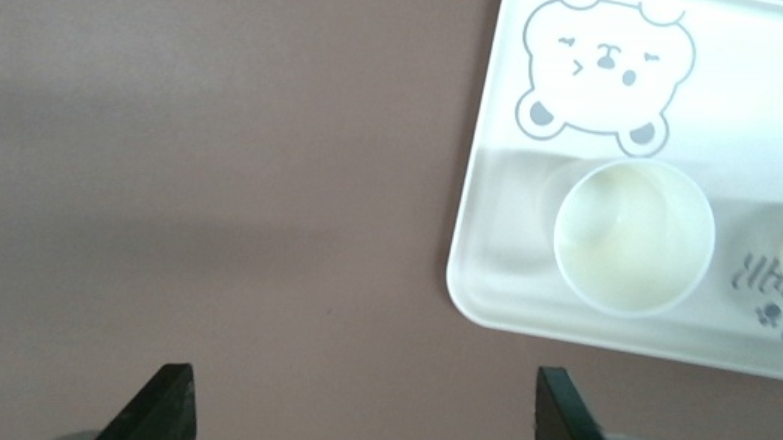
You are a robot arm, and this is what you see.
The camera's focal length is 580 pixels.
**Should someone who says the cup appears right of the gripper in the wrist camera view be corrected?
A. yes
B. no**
B

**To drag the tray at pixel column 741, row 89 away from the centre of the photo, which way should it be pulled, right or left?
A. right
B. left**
A

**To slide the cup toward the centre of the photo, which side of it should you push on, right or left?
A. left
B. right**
B

